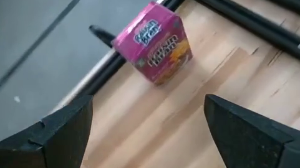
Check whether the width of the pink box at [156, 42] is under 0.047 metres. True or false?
False.
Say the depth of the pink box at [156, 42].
22.2 centimetres.
